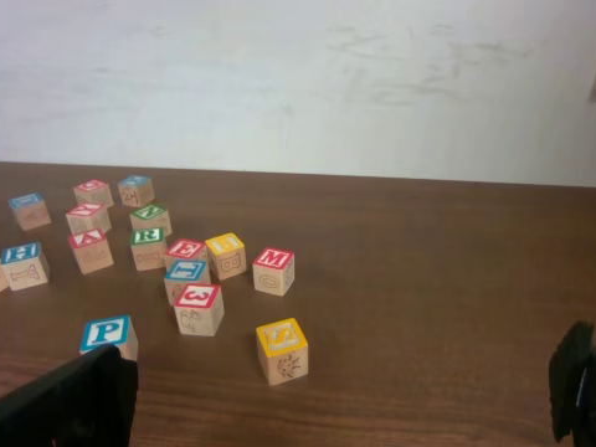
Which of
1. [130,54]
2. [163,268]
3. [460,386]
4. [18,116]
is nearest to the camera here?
[460,386]

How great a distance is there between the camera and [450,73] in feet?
1.763

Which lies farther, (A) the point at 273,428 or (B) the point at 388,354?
(B) the point at 388,354

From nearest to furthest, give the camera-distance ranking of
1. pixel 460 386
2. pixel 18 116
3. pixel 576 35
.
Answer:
pixel 460 386 → pixel 576 35 → pixel 18 116

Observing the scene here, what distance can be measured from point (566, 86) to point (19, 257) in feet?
2.229

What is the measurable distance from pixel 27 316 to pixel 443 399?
352mm

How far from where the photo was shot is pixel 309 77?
562mm

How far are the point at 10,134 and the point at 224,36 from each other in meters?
0.388

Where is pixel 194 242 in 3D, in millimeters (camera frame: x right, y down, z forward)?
(-101, 19, 404)

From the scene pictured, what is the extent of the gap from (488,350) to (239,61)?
0.473 meters

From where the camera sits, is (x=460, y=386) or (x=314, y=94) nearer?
(x=460, y=386)

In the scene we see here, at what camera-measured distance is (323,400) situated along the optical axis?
0.927ft

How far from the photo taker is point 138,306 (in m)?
0.372

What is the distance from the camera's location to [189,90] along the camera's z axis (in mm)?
590

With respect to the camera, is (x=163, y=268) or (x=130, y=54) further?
(x=130, y=54)

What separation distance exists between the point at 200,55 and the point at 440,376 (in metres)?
0.501

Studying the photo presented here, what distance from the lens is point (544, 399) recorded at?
0.909ft

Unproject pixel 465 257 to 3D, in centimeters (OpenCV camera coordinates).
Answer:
(18.4, 3.8, 43.2)

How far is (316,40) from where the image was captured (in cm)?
53.7

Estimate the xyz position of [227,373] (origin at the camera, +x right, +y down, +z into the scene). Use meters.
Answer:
(-0.052, 0.112, 0.306)

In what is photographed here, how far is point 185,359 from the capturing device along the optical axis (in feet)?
1.042

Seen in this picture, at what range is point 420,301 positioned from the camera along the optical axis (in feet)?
1.218

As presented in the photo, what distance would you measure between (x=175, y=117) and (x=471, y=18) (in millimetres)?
433
